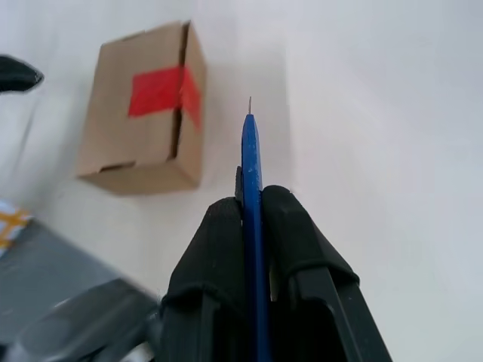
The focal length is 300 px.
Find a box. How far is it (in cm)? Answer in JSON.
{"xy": [141, 146], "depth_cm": 23.9}
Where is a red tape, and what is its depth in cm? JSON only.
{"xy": [164, 90], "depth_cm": 25.3}
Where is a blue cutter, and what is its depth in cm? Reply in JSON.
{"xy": [249, 173], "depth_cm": 9.1}
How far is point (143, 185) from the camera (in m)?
0.27
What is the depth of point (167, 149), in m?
0.23
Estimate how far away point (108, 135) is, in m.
0.26
